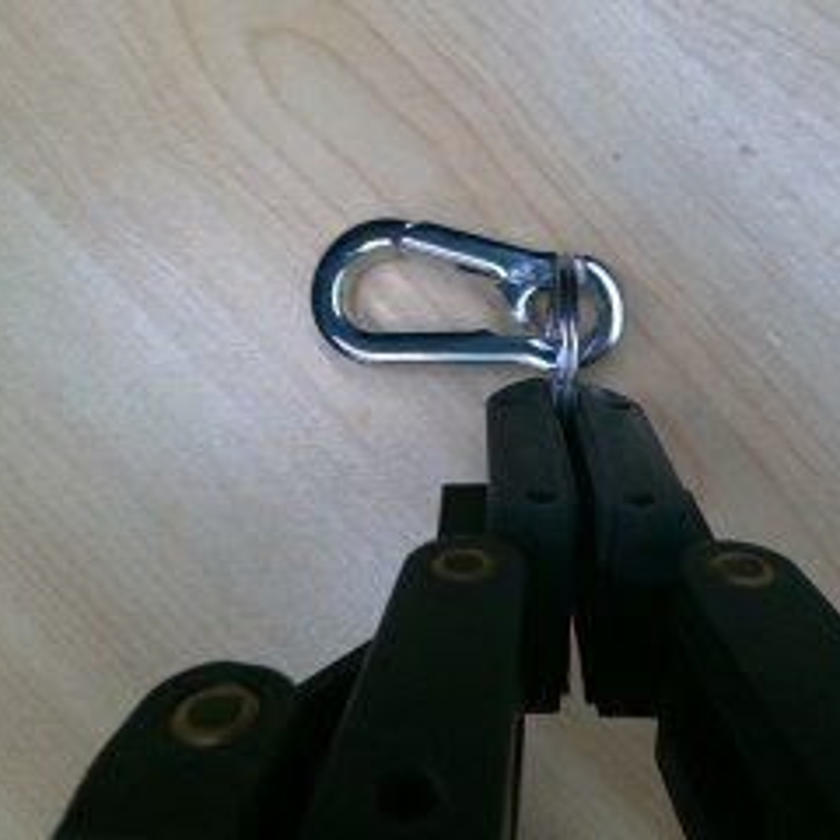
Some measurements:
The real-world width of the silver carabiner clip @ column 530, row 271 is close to 0.8 inches.
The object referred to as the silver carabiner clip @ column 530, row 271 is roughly 1.9 inches long.
